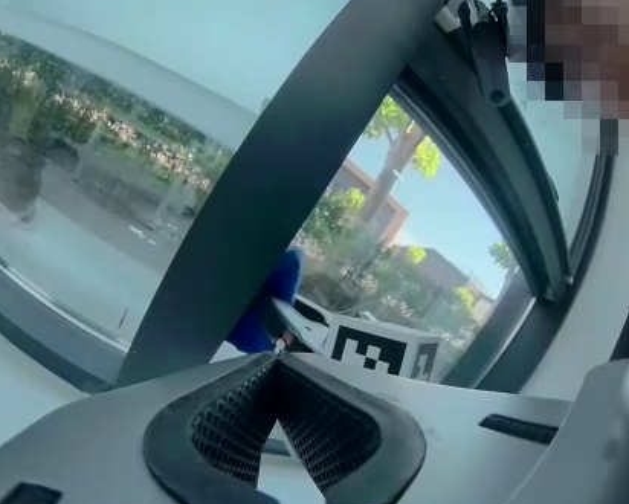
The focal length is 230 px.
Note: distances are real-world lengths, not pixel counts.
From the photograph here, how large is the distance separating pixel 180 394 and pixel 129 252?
0.319 metres

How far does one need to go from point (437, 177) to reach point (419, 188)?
0.046 meters

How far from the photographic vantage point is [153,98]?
0.212 metres

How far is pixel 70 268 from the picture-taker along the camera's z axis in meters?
0.246

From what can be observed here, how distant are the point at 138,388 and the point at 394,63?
283 mm

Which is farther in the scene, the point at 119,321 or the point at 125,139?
the point at 119,321

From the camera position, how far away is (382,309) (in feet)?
1.722

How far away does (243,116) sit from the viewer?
0.827 ft

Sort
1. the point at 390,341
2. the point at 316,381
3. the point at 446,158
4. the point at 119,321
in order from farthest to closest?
1. the point at 446,158
2. the point at 119,321
3. the point at 390,341
4. the point at 316,381

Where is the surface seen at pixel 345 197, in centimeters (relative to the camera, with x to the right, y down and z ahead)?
(5.2, -8.8, 37.5)

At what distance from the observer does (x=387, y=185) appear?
39.0 cm

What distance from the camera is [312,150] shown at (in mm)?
176

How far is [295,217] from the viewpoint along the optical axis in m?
0.188

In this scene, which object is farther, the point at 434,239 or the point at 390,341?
the point at 434,239

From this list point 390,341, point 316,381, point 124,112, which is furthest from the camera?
point 124,112

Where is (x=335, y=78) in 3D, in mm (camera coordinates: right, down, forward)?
(22, -141, 164)

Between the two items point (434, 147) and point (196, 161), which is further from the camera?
point (434, 147)

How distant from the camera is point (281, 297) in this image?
26.3 cm

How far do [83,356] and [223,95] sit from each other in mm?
418

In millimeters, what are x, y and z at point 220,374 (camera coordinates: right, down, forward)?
(-35, 49, 80)

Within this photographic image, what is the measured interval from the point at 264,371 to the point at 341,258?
341 mm

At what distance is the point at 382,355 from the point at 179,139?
1.055ft

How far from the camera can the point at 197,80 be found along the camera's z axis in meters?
0.217
